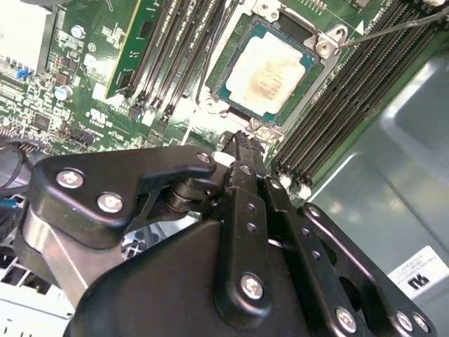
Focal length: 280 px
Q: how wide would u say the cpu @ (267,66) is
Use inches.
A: 1.7
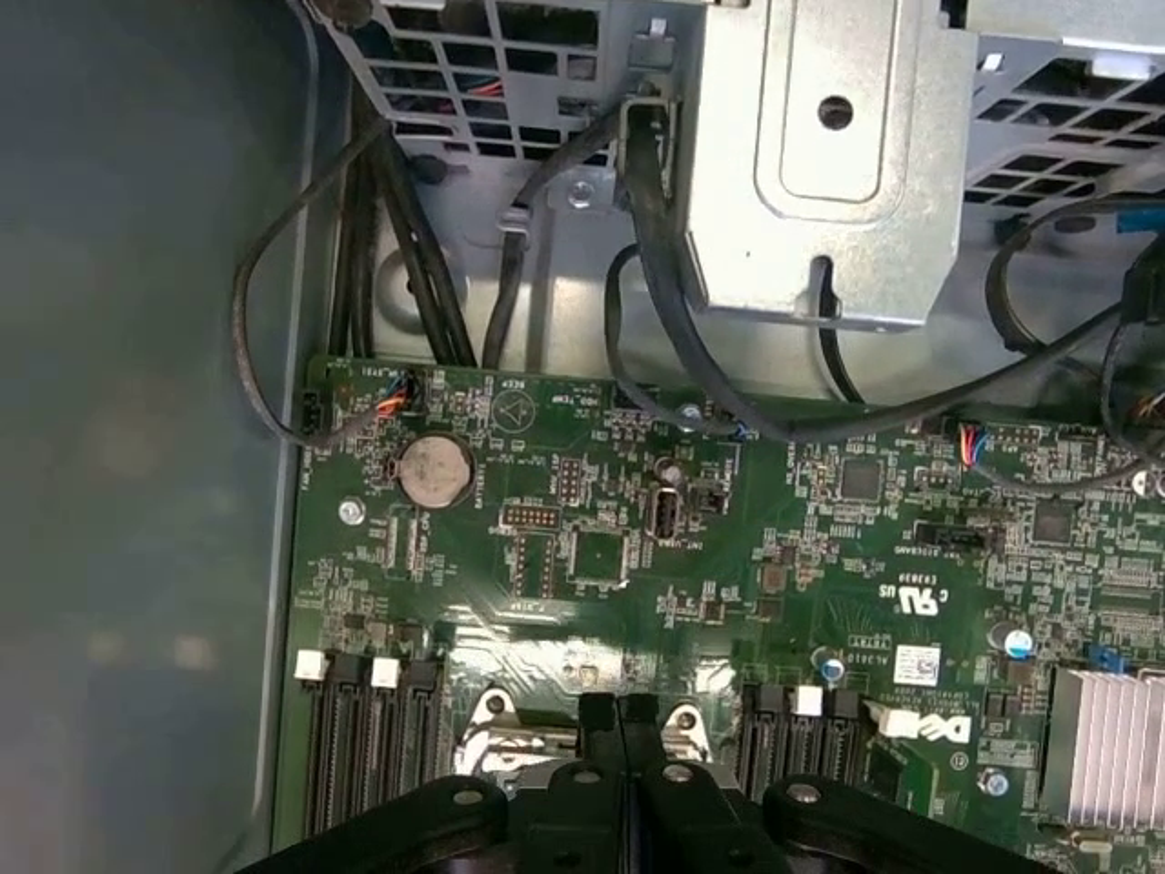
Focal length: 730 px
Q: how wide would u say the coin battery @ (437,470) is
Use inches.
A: 0.8
